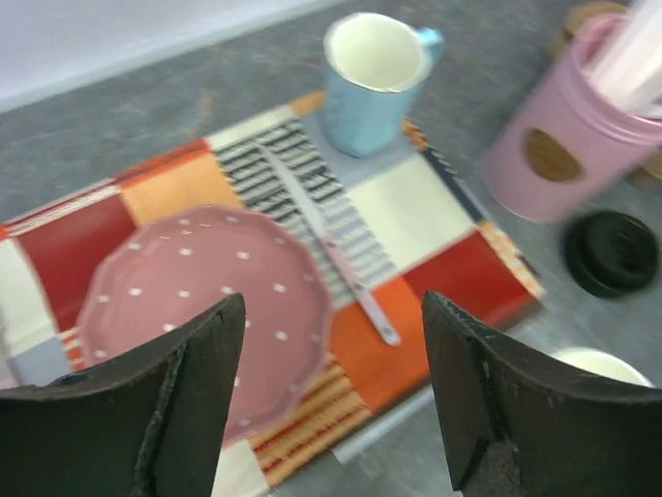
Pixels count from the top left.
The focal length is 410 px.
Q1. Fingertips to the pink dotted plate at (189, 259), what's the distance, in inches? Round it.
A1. I'd put it at 9 in.

